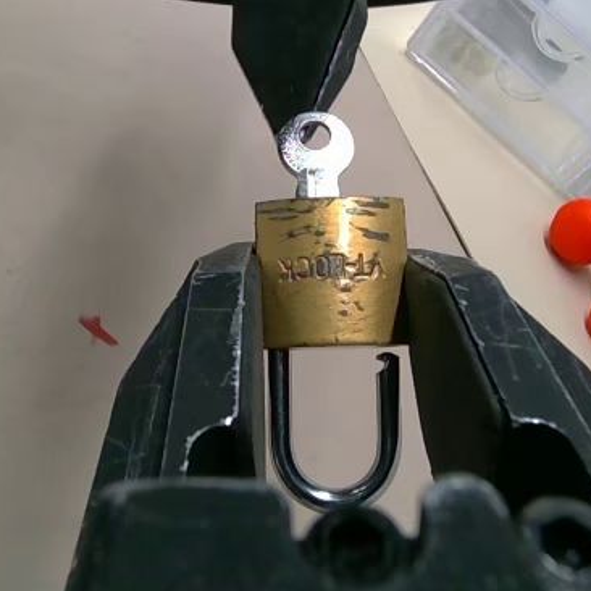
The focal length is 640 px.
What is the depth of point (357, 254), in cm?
10.0
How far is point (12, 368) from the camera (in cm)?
20.5
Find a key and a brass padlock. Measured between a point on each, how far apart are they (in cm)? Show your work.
Key: at (315, 155), depth ≈ 11.4 cm
Brass padlock: at (331, 270), depth ≈ 10.0 cm
Offset across the image ≈ 2.0 cm
Depth offset = 11.4 - 10.0 = 1.4 cm
Straight-line distance = √(offset across the image² + depth offset²) = √(2.0² + 1.4²) = 2.4 cm
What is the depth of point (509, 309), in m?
0.08
